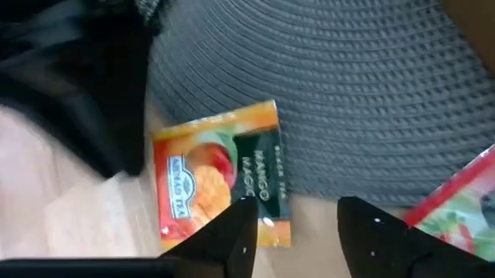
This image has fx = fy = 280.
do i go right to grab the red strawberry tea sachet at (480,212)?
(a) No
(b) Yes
b
